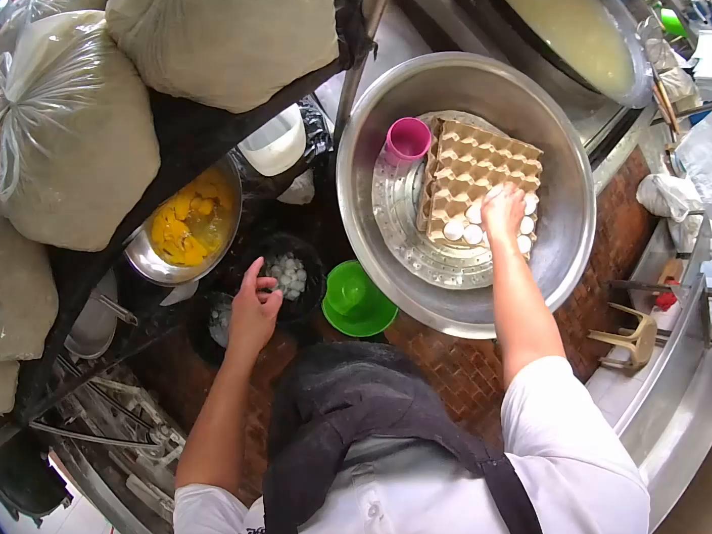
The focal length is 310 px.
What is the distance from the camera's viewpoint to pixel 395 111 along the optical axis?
0.684m

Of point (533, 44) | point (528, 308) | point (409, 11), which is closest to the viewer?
point (528, 308)

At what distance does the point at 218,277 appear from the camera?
1058 mm

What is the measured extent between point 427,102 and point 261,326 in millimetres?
686

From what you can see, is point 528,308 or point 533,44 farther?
point 533,44

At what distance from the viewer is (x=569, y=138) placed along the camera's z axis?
63.3 centimetres

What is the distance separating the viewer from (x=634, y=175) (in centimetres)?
192.8

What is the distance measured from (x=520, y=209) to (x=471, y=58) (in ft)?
1.279

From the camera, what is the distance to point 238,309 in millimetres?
444

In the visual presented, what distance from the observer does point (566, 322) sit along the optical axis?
1.613m

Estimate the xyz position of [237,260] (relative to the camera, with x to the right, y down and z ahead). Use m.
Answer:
(-0.430, -0.023, 1.074)

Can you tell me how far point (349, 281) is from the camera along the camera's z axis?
1.404 metres

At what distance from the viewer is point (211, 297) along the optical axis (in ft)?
3.423

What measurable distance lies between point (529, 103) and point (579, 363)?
1810 mm

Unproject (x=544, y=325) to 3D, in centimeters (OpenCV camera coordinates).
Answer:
(26.9, 8.7, 38.3)

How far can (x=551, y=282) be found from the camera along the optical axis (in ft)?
2.176

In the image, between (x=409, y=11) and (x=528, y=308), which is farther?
(x=409, y=11)

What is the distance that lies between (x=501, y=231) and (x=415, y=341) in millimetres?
1020

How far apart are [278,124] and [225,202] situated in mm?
200

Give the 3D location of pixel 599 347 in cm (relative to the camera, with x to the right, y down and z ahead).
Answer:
(170.5, 58.9, 166.7)

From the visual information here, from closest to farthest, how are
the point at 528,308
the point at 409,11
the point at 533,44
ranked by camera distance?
1. the point at 528,308
2. the point at 533,44
3. the point at 409,11

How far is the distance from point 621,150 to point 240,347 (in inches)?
49.88
